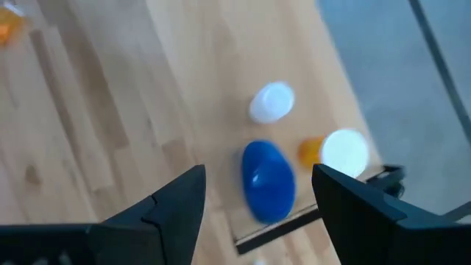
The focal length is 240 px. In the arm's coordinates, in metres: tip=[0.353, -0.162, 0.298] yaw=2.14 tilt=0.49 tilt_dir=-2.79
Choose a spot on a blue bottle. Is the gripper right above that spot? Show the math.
Blue bottle: pixel (268, 183)
Going straight down, the gripper lands at: (242, 168)
Offset right in the image ~ 0.018 m
Offset up in the image ~ -0.010 m
Image right, in the arm's axes = (cos(yaw), sin(yaw)) = (cos(2.14), sin(2.14)) = (-0.539, 0.842)
Image up, in the arm's axes = (-sin(yaw), cos(yaw)) = (-0.842, -0.539)
Move = offset right * image right + offset up * image up = 0.018 * (-0.539, 0.842) + (-0.010) * (-0.842, -0.539) = (-0.001, 0.021) m
Goal = tip + move = (0.353, -0.162) + (-0.001, 0.021) = (0.352, -0.141) m
Length of the move = sqrt((-0.001)**2 + 0.021**2) = 0.021 m
Lined up (within 0.02 m)? 0.021 >= 0.02, so no
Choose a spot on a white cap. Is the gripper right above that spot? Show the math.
White cap: pixel (272, 103)
Going straight down, the gripper lands at: (242, 168)
Offset right in the image ~ 0.030 m
Offset up in the image ~ 0.058 m
Image right, in the arm's axes = (cos(yaw), sin(yaw)) = (cos(2.14), sin(2.14)) = (-0.539, 0.842)
Image up, in the arm's axes = (-sin(yaw), cos(yaw)) = (-0.842, -0.539)
Move = offset right * image right + offset up * image up = 0.030 * (-0.539, 0.842) + 0.058 * (-0.842, -0.539) = (-0.065, -0.006) m
Goal = tip + move = (0.353, -0.162) + (-0.065, -0.006) = (0.288, -0.168) m
Length of the move = sqrt((-0.065)**2 + (-0.006)**2) = 0.065 m
Lined up (within 0.02 m)? 0.065 >= 0.02, so no
